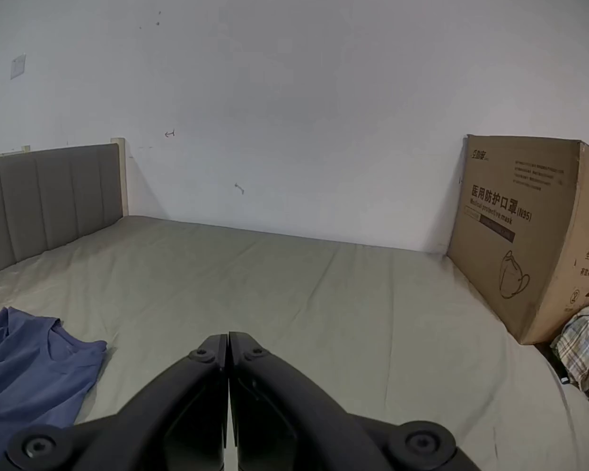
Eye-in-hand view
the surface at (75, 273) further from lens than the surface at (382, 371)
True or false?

True.

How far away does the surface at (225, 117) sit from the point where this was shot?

Around 998mm.

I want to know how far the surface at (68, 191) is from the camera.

Maybe 746mm.

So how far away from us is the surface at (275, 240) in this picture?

Its depth is about 1030mm.

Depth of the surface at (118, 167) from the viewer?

It's about 1031mm away.

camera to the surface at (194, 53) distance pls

About 911mm from the camera.

